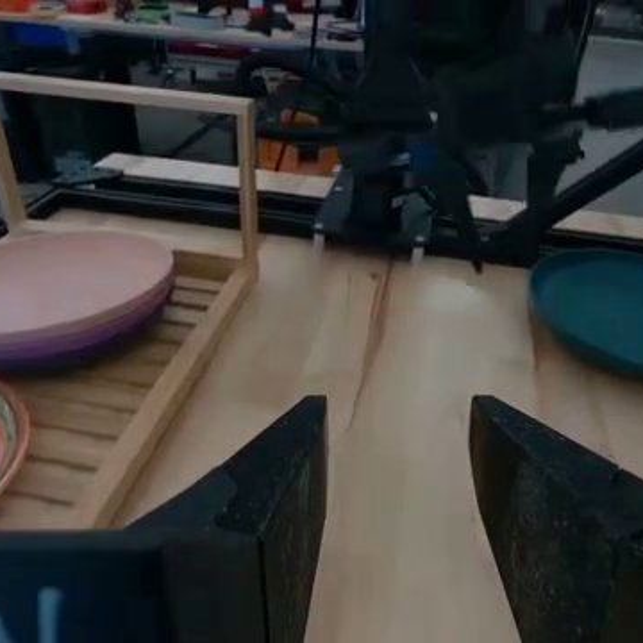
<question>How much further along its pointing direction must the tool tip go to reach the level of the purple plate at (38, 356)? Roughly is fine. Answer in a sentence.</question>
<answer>In the pointing direction, the distance still to close between the jaws and the purple plate at (38, 356) is 27 cm.</answer>
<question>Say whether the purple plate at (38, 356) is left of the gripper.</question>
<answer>Yep</answer>
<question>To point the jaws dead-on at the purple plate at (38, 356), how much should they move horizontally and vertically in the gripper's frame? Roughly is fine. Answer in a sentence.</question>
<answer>The alignment correction needed for the purple plate at (38, 356) in the tool frame is 23 cm left and 10 cm down.</answer>
